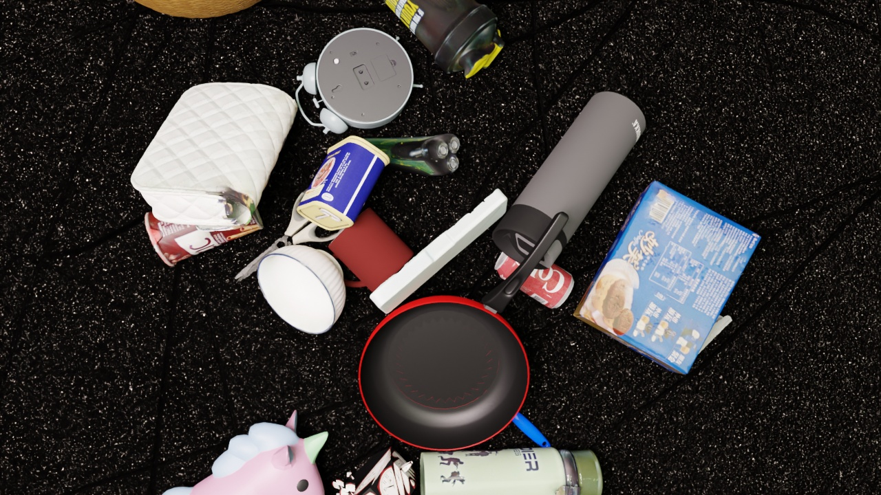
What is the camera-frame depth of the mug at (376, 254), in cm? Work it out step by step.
Edge pixels: (345, 285), (397, 235)
Actual span parallel to the image plane ≈ 9.2 cm
Span in the image = √((397 - 345)² + (285 - 235)²) = 72 px
Focal length ≈ 630 px
Distance from the camera = focal length × actual span / span in the image = 630 × 9.2 / 72 = 80.5 cm
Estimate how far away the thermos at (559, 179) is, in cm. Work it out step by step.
Edge pixels: (631, 100), (513, 259)
Actual span parallel to the image plane ≈ 25.2 cm
Span in the image = √((631 - 513)² + (259 - 100)²) = 198 px
Distance from the camera = focal length × actual span / span in the image = 630 × 25.2 / 198 = 80.2 cm
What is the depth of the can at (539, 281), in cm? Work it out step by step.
Edge pixels: (500, 254), (568, 296)
Actual span parallel to the image plane ≈ 10.7 cm
Span in the image = √((568 - 500)² + (296 - 254)²) = 80 px
Distance from the camera = focal length × actual span / span in the image = 630 × 10.7 / 80 = 84.3 cm
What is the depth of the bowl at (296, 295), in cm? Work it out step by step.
Edge pixels: (303, 245), (303, 332)
Actual span parallel to the image plane ≈ 10.9 cm
Span in the image = 332 - 245 = 87 px
Distance from the camera = focal length × actual span / span in the image = 630 × 10.9 / 87 = 78.9 cm
